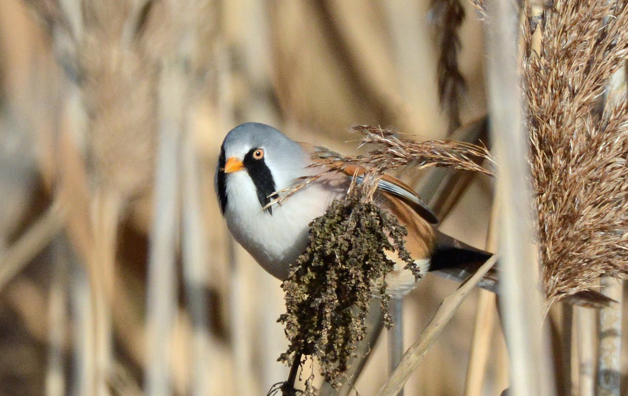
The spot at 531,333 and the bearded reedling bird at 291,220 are 9.7 cm apart.
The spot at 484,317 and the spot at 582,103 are 10.3 cm apart.
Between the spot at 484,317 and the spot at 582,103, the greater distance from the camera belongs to the spot at 484,317.
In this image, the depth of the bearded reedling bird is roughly 30.0 cm.
